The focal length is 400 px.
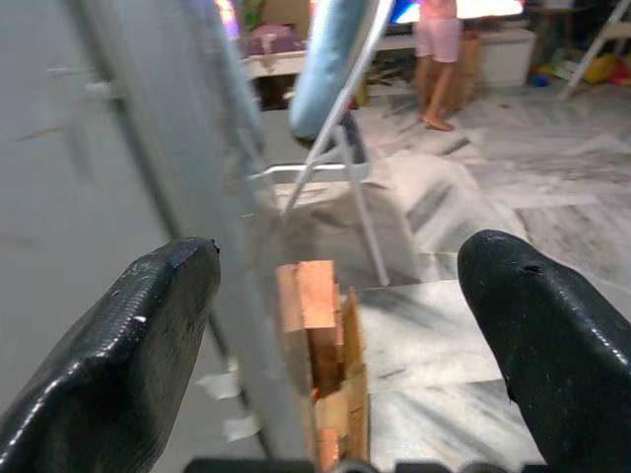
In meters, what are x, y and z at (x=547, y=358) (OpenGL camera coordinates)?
(0.039, -0.021, -0.068)

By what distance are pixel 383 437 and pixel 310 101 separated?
2.510ft

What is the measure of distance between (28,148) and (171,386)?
184 millimetres

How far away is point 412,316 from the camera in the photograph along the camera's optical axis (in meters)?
1.075

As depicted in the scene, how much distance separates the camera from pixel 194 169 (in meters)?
0.221

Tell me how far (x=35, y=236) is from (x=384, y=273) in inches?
38.56

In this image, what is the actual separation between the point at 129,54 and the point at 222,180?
81 millimetres

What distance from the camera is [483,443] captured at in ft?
2.669

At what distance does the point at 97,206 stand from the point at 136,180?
2.9cm

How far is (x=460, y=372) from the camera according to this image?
93.8 cm

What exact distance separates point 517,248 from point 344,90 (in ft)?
2.593

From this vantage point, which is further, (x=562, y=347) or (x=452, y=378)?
(x=452, y=378)

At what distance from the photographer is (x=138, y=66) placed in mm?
182

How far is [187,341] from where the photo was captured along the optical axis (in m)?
0.081

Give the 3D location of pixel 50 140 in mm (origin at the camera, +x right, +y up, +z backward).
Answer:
(-133, 47, -197)

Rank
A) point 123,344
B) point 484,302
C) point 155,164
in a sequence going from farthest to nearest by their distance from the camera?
1. point 155,164
2. point 484,302
3. point 123,344

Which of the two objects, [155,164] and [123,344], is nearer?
[123,344]

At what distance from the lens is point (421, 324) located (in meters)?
1.055

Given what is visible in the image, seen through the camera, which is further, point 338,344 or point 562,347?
point 338,344

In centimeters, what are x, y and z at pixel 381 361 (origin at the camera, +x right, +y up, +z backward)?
(15.0, -30.7, -98.0)

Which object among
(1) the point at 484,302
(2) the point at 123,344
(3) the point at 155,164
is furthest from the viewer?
(3) the point at 155,164

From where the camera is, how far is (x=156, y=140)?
0.204 meters

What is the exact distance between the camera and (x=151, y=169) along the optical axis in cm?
21.5
